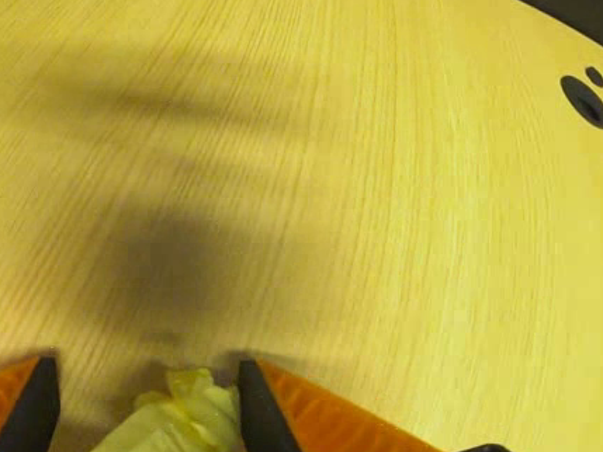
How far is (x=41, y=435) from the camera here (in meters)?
0.10

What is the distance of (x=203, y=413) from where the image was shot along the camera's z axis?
0.422 feet

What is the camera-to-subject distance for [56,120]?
17.9cm

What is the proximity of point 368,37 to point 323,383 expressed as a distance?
23.6cm

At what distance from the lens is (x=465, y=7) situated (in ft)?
1.11

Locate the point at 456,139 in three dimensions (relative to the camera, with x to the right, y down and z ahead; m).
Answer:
(0.095, -0.054, 0.252)

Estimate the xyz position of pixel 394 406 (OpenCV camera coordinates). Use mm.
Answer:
(44, 82, 171)

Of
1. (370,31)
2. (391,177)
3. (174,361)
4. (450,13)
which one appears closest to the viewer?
(174,361)

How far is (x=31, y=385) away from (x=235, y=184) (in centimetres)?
12.4

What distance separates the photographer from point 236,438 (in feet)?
0.43

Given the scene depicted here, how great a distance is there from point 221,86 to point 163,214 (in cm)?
8.8

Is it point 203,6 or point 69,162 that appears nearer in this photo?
point 69,162

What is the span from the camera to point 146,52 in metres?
0.21

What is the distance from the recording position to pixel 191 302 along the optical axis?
163 mm

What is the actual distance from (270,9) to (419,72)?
0.11 m

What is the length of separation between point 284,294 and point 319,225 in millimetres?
39

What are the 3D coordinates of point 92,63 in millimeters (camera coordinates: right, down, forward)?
(-104, -98, 200)

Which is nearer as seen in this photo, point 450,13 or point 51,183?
point 51,183

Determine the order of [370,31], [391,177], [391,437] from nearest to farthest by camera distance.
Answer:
[391,437]
[391,177]
[370,31]

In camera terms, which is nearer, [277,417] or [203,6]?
[277,417]

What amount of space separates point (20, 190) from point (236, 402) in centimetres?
13.0

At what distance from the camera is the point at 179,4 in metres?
0.24

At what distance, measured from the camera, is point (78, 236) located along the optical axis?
0.16 metres
